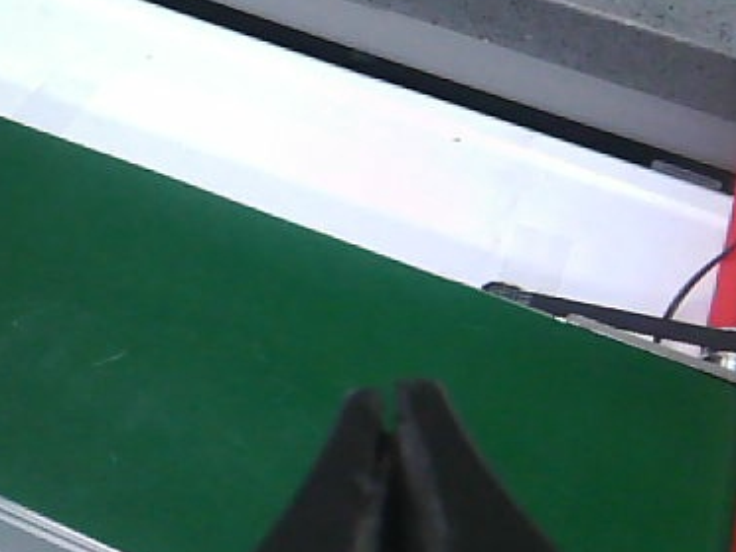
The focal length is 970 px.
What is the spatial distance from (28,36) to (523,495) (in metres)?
0.40

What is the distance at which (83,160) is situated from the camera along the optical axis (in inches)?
16.58

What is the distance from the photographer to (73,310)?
0.38 meters

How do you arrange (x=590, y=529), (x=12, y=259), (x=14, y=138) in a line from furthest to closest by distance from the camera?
(x=14, y=138), (x=12, y=259), (x=590, y=529)

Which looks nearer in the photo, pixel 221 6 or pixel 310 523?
pixel 310 523

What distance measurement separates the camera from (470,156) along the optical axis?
0.53 meters

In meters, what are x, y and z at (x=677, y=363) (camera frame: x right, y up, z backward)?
(0.120, -0.034, -0.379)

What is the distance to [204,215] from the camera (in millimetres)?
408

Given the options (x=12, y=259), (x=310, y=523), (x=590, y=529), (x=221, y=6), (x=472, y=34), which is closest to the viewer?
(x=310, y=523)

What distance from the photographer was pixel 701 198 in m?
0.52

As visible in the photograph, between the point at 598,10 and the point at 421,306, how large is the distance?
7.19 inches

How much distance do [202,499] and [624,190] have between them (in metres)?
0.29

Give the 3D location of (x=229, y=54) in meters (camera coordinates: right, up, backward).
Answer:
(-0.082, 0.131, -0.567)

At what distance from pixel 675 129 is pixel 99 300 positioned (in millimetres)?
311

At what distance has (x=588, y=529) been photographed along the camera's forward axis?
0.34m

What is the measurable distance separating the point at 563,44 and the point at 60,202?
0.25 metres

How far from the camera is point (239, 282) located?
39.1 centimetres

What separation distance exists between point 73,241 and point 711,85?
304 mm

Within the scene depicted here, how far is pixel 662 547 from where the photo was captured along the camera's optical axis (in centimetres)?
33.9

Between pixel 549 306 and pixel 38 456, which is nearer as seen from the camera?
pixel 38 456

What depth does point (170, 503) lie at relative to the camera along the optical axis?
1.110 ft

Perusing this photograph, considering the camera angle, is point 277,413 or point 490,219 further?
point 490,219

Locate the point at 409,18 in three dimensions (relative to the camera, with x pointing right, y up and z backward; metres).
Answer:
(0.023, 0.142, -0.526)
